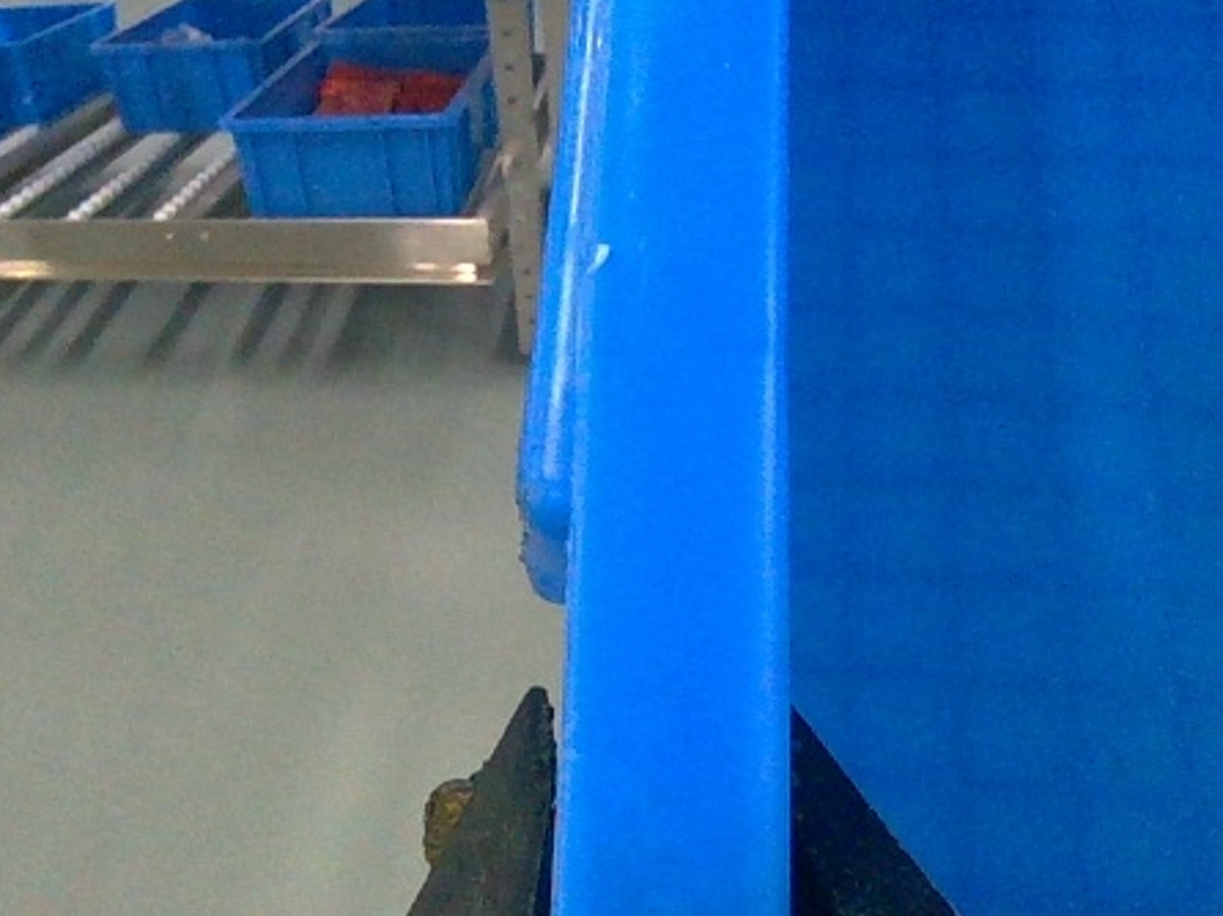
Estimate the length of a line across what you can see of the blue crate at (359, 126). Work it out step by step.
Real span ≈ 38.4 cm
Edges: (228, 126), (494, 126)
Span in the image = 494 - 228 = 266 px
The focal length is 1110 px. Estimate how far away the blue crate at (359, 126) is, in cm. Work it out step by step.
Depth = focal length · real span / span in the image = 1110 · 38.4 / 266 = 160.2 cm
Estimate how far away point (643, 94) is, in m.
0.09
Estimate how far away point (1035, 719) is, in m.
0.22
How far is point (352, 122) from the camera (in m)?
1.50
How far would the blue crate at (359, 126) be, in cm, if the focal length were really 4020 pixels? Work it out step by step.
Depth = focal length · real span / span in the image = 4020 · 38.4 / 266 = 580.3 cm
